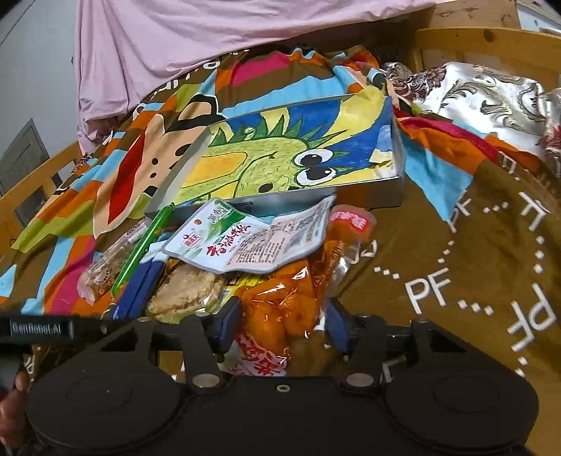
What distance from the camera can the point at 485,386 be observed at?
0.043m

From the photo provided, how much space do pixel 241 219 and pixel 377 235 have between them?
14.3 centimetres

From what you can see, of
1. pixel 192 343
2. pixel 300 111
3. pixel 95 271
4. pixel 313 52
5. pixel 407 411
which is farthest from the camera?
pixel 313 52

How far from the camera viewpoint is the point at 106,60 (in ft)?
2.048

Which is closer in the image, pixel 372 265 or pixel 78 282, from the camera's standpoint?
pixel 372 265

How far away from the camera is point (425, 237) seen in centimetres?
18.7

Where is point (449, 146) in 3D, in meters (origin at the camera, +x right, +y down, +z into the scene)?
(0.163, -0.094, 0.207)

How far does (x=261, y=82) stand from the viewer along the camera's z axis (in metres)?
0.494

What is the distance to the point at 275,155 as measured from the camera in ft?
1.253

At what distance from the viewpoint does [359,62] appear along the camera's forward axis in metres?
0.497

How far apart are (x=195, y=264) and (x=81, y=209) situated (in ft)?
1.153

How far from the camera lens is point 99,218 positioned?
1.307 feet

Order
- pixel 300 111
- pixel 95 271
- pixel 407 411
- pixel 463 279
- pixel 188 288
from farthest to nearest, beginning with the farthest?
1. pixel 300 111
2. pixel 95 271
3. pixel 188 288
4. pixel 463 279
5. pixel 407 411

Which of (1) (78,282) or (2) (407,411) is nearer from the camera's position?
(2) (407,411)

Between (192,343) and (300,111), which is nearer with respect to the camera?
(192,343)

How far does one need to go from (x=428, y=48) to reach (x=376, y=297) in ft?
2.101

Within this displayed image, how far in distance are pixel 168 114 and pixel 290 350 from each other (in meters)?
0.573

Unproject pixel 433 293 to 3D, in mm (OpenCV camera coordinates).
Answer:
(98, 34, 150)

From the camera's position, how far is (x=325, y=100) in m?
0.400

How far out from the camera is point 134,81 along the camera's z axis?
2.198 ft

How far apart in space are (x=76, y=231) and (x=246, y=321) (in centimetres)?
41.8

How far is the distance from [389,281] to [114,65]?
1.082 m

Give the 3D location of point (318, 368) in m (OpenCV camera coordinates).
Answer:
(0.019, 0.068, 0.129)
